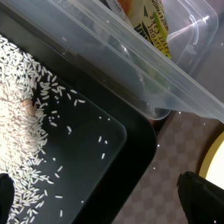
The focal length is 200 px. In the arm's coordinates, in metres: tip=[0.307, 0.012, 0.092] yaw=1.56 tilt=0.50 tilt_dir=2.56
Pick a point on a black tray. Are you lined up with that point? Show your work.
Black tray: at (99, 143)
Spot straight below the gripper: (62, 143)
Gap right in the picture ~ 0.036 m
Gap up in the picture ~ -0.002 m
Picture right, in the arm's axes = (cos(yaw), sin(yaw)) = (cos(1.56), sin(1.56)) = (0.011, 1.000)
Picture up, in the arm's axes = (-sin(yaw), cos(yaw)) = (-1.000, 0.011)
Move = gap right * picture right + gap up * picture up = 0.036 * (0.011, 1.000) + (-0.002) * (-1.000, 0.011) = (0.002, 0.036) m
Goal = tip + move = (0.307, 0.012) + (0.002, 0.036) = (0.309, 0.048) m
Length of the move = sqrt(0.002**2 + 0.036**2) = 0.036 m
Lined up (within 0.02 m)? 0.036 >= 0.02, so no
